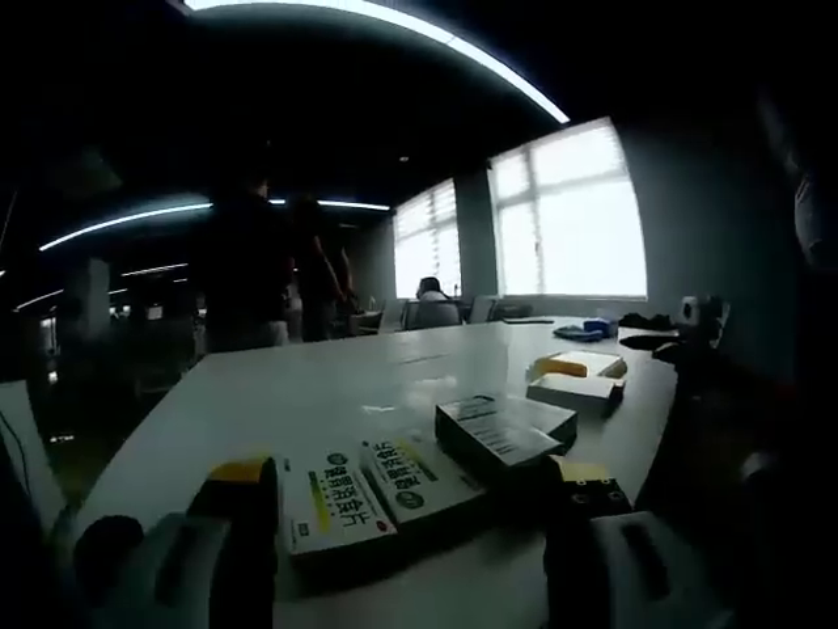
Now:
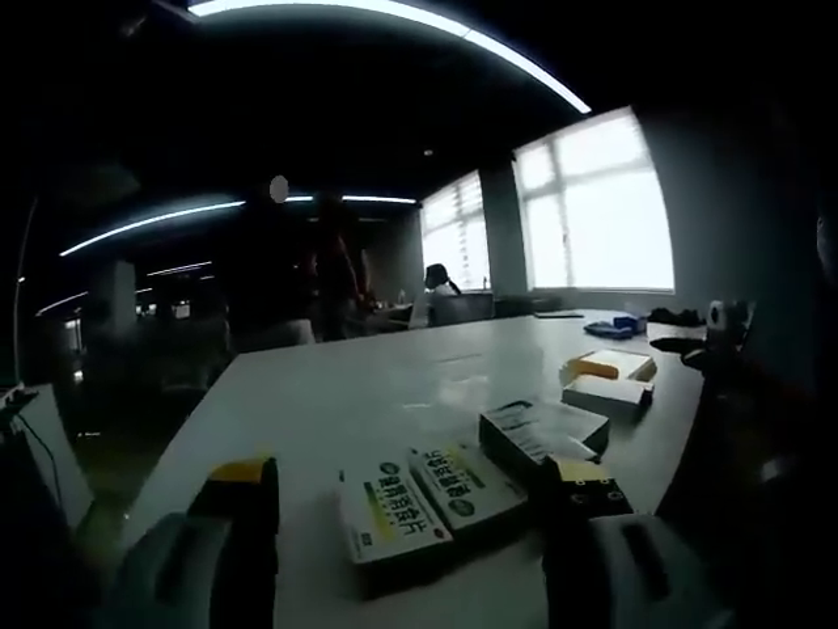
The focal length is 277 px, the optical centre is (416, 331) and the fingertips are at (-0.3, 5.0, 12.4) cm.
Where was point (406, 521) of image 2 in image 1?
[348, 512]
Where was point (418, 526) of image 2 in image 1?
[360, 517]
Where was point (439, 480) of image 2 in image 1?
[387, 471]
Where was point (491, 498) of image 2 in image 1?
[443, 491]
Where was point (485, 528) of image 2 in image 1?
[434, 522]
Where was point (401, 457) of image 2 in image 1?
[352, 450]
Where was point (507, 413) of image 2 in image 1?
[465, 405]
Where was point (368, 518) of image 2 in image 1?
[309, 508]
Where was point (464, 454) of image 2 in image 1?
[417, 446]
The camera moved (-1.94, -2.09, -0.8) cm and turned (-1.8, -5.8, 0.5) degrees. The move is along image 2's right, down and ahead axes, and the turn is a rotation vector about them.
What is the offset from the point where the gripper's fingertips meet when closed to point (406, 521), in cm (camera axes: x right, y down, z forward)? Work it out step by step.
In image 1: (348, 512)
Lens distortion: too large to triangulate
Estimated depth ~ 15.4 cm
Right of the camera ~ -0.7 cm
Down from the camera ~ 12.8 cm
From the fingertips = (right, down, depth) - fingertips = (-0.7, 12.8, 15.4) - (-0.3, 5.0, 12.4) = (-0.4, 7.8, 3.0) cm
Is that point where the fingertips would close? no
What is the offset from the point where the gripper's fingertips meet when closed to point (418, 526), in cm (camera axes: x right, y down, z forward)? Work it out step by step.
In image 1: (360, 517)
Lens distortion: too large to triangulate
Estimated depth ~ 14.8 cm
Right of the camera ~ 0.1 cm
Down from the camera ~ 12.7 cm
From the fingertips = (right, down, depth) - fingertips = (0.1, 12.7, 14.8) - (-0.3, 5.0, 12.4) = (0.4, 7.7, 2.4) cm
Is that point where the fingertips would close? no
